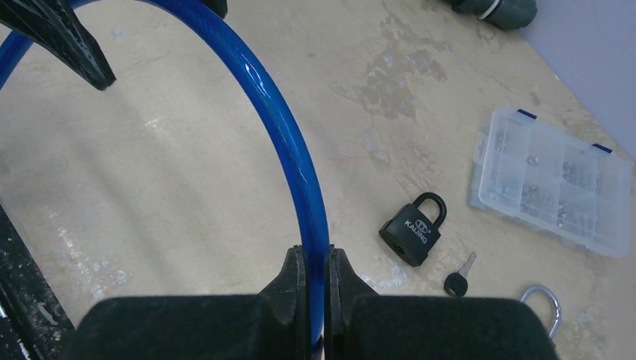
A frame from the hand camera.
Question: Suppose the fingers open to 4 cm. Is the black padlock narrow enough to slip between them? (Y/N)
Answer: N

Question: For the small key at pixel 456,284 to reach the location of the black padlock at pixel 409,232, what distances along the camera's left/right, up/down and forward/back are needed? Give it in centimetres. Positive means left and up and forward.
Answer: [+5.9, +6.3, -1.7]

